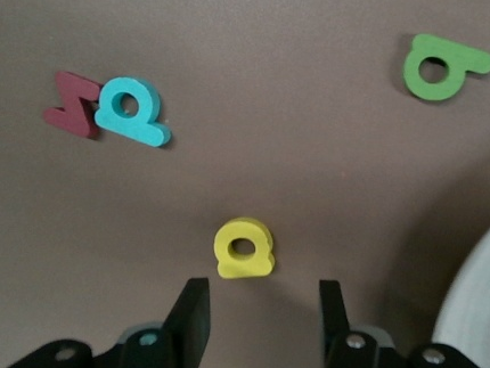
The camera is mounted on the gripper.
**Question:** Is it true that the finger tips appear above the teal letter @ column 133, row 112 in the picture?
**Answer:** No.

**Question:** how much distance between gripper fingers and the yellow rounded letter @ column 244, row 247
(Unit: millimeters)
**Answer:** Roughly 37 millimeters.

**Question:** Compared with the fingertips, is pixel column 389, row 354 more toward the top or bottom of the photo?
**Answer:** Bottom.

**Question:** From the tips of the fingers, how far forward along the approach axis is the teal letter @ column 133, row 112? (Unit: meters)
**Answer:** Roughly 0.038 meters.

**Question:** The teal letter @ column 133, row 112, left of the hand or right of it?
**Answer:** Left.

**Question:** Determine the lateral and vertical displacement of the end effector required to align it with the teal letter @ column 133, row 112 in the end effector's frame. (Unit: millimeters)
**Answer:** 59 millimeters to the left, 70 millimeters up.

